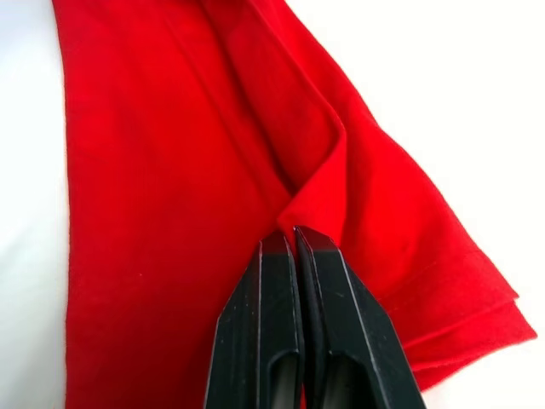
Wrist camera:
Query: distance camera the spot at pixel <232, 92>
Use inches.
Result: 5.9 in
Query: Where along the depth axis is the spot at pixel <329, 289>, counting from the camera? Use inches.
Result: 2.6 in
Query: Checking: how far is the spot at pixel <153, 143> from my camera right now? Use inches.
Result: 5.2 in
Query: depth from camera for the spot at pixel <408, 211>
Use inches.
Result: 4.3 in
